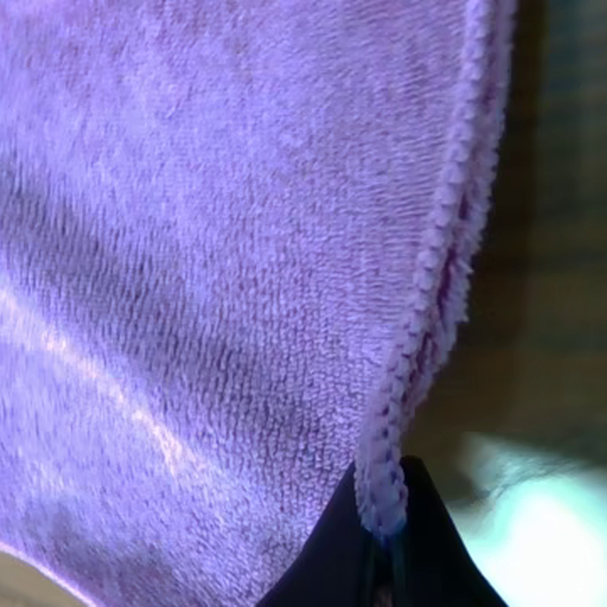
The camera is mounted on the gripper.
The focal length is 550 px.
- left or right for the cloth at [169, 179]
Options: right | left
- left
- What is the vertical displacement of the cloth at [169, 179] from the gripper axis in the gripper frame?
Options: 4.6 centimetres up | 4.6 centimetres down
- 4.6 centimetres up
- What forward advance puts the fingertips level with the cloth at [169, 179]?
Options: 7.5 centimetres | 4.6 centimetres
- 4.6 centimetres
